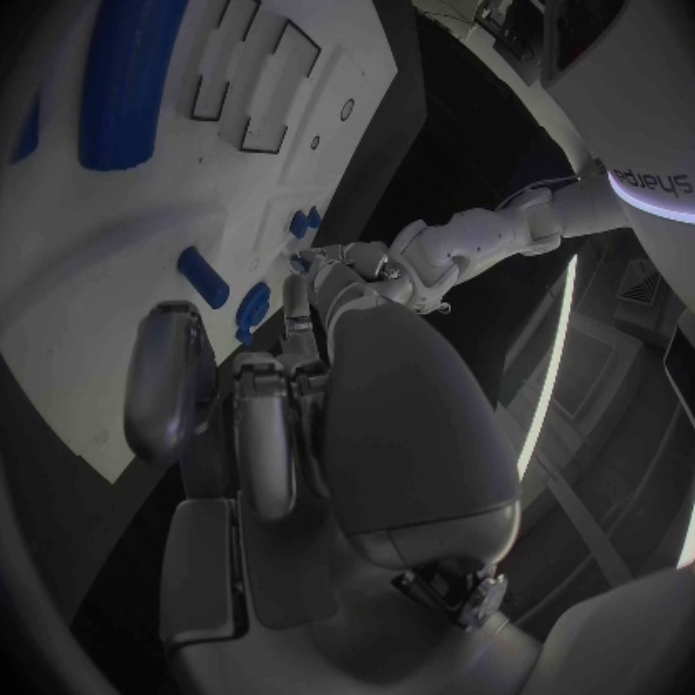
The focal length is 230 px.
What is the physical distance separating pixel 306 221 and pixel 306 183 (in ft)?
0.121

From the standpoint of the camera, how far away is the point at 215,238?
0.141m

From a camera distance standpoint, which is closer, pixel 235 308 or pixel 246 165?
pixel 246 165

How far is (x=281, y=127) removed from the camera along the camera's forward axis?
12.1 cm

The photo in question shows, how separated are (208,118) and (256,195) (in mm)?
95

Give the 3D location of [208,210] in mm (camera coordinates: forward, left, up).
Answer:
(124, 95, 74)

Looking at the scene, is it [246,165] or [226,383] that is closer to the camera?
[246,165]

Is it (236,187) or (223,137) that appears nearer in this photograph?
(223,137)

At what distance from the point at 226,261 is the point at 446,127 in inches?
53.84

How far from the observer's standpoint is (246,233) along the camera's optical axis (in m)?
0.192

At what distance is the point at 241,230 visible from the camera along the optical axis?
0.182m

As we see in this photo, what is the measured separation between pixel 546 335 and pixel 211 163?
317.3cm

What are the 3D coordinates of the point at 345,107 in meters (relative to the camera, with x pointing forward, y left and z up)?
(0.178, 0.003, 0.197)

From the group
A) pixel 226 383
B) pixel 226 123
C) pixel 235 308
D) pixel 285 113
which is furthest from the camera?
pixel 226 383

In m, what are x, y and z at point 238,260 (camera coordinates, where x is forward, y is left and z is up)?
(0.206, 0.111, 0.070)

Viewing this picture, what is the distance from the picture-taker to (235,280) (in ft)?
0.723

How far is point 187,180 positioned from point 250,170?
0.058 metres

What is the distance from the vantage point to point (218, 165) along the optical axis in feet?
0.379

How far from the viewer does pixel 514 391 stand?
222.7 cm

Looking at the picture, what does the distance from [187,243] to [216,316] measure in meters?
0.118

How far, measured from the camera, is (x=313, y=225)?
27.9 centimetres

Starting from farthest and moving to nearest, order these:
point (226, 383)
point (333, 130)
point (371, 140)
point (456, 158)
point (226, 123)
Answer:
point (456, 158) > point (226, 383) > point (371, 140) > point (333, 130) > point (226, 123)

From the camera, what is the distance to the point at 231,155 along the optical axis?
0.392ft
